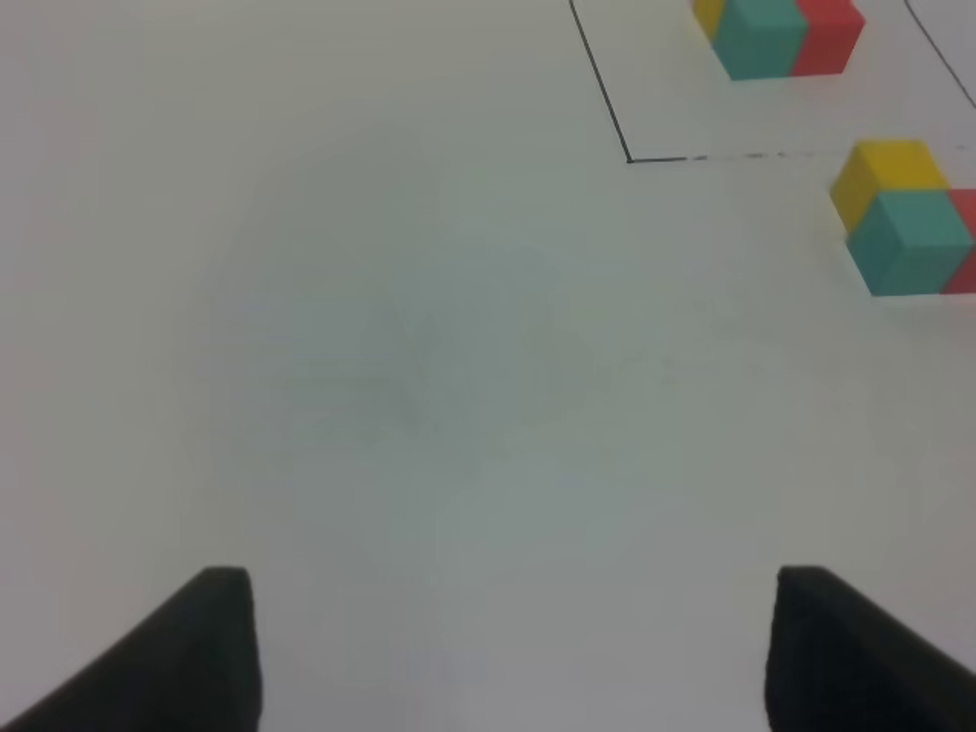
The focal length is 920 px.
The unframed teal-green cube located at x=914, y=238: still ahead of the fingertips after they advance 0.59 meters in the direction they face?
No.
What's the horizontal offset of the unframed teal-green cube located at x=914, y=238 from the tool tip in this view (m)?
0.204 to the right
